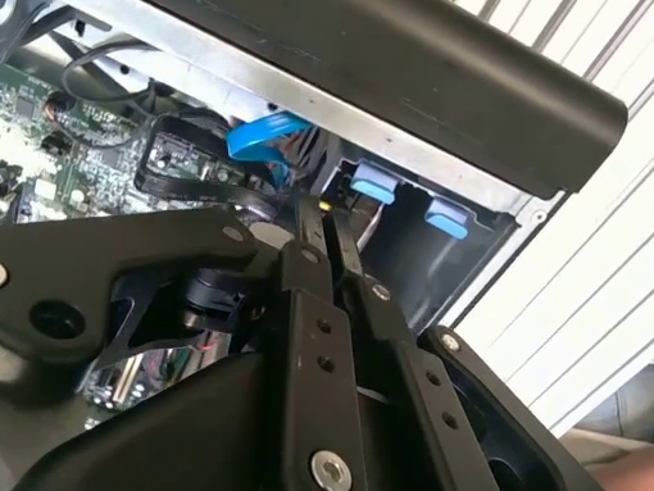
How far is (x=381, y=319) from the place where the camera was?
120mm

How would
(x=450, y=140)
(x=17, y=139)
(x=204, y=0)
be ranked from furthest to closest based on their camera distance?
(x=17, y=139) > (x=450, y=140) > (x=204, y=0)

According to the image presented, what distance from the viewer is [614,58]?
30.8 centimetres

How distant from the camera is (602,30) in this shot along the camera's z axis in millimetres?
300

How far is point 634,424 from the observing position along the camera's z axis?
2.211 ft

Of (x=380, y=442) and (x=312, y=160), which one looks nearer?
(x=380, y=442)

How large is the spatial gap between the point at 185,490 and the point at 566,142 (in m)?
0.158

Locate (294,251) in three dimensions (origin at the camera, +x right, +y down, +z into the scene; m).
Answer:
(-0.008, 0.002, 0.127)

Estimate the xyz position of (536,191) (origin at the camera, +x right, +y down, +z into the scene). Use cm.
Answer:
(7.2, -1.9, 17.9)

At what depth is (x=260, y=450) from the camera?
2.88 inches

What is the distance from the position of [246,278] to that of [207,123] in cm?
22.8

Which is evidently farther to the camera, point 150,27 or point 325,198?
point 325,198

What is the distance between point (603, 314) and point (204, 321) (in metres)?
0.392

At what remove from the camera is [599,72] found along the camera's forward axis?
12.32 inches

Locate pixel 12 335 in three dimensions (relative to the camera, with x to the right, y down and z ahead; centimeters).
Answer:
(-4.1, 1.2, 6.3)

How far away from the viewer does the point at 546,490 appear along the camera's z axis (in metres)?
0.092

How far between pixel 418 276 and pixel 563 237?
176 mm

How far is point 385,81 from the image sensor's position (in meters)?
0.158

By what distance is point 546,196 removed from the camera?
18.0 centimetres

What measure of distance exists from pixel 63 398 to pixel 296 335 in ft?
0.125

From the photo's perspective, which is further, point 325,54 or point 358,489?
point 325,54

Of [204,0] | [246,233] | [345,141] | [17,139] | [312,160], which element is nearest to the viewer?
[246,233]

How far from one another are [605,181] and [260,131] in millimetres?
275
